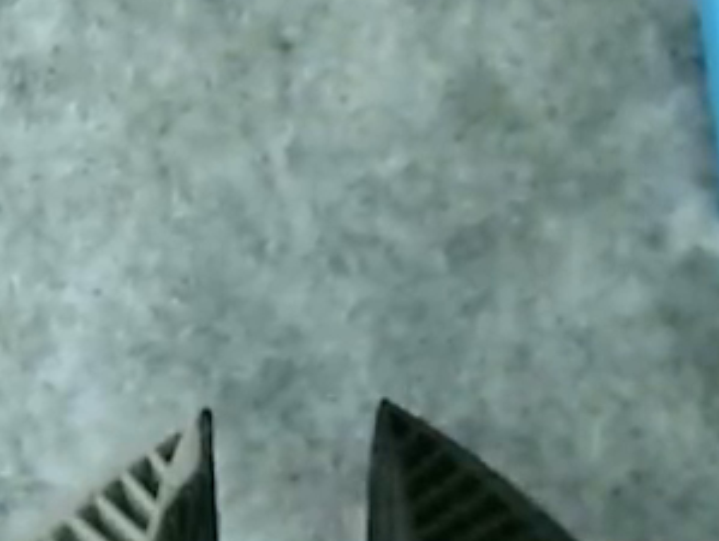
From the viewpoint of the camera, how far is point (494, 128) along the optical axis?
4.76 inches

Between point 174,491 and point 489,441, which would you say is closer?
point 174,491

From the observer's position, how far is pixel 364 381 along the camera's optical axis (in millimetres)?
125

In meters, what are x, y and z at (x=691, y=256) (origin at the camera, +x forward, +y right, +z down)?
(0.121, 0.037, -0.002)

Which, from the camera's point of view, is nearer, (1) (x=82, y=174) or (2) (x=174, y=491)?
(2) (x=174, y=491)

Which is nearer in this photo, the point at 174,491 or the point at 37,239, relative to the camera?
the point at 174,491

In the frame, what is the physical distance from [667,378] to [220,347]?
5.1 centimetres

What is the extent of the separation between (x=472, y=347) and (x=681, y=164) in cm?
3.0

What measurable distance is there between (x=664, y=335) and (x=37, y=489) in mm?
76

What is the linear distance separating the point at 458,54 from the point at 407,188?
0.016 m

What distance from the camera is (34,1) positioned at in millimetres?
122

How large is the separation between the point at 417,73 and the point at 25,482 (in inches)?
2.64

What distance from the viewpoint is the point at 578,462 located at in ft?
0.411

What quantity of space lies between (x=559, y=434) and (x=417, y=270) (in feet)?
0.082

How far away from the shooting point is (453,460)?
0.369ft

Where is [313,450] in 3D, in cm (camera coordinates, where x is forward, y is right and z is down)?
(12.7, -0.5, 2.1)

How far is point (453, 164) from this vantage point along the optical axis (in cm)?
12.2

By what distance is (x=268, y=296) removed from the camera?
0.410 feet

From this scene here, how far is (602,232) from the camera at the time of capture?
12.2cm

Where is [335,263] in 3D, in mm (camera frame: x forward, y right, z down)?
(124, -3, -1)

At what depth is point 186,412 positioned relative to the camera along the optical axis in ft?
0.417
